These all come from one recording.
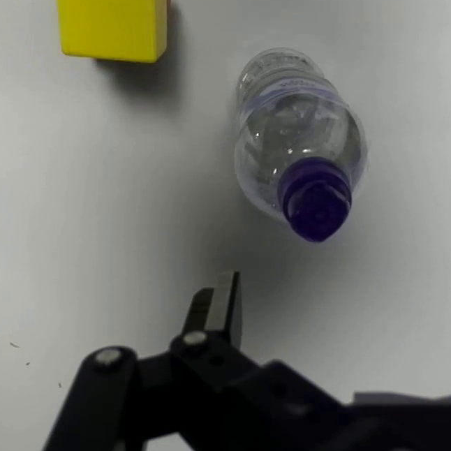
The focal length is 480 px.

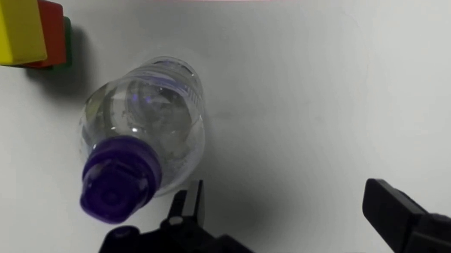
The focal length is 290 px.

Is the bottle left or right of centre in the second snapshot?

left

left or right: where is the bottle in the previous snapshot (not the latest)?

right

